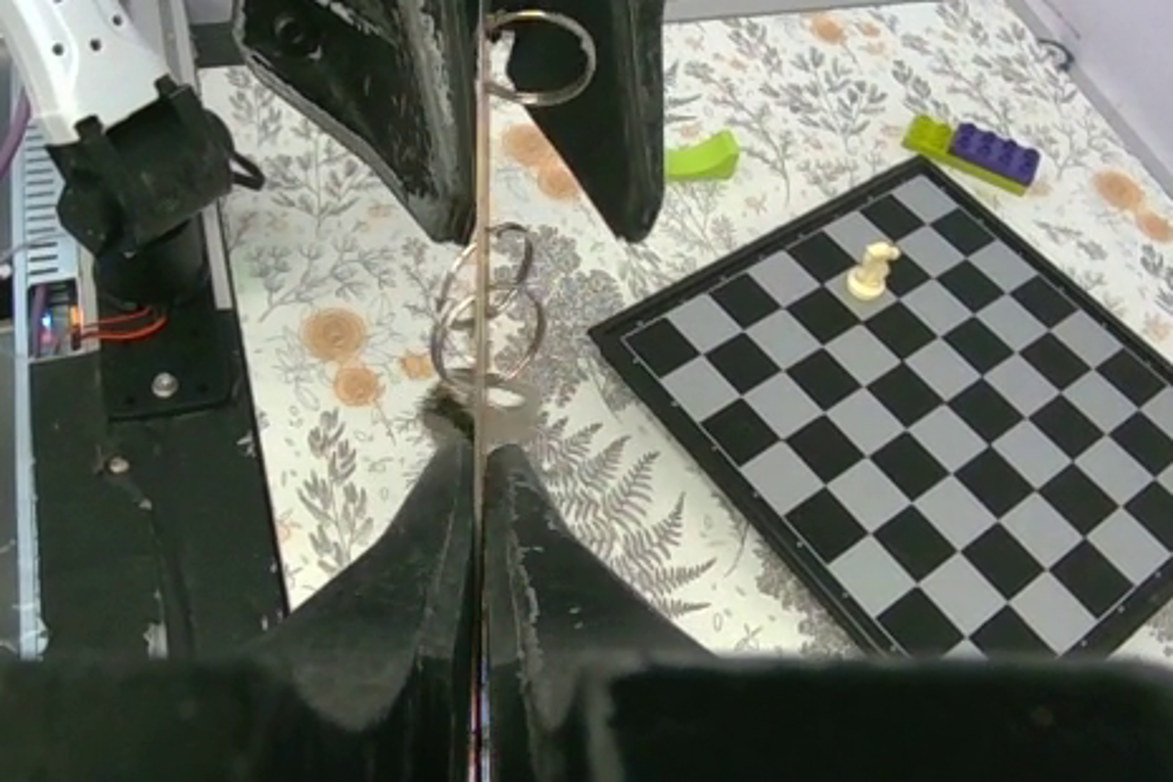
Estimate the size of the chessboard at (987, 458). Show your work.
True size ≈ 31.0 cm
Edge pixels: (778, 231), (1140, 625)
Size in the image = √((1140 − 778)² + (625 − 231)²) = 535 px
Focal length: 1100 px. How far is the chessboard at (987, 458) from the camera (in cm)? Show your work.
Depth = focal length × true size / size in the image = 1100 × 31.0 / 535 = 63.7 cm
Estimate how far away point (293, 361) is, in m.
0.66
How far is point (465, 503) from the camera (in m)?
0.12
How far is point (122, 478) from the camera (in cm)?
59.5
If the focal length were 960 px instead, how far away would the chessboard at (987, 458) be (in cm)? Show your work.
Depth = focal length × true size / size in the image = 960 × 31.0 / 535 = 55.6 cm
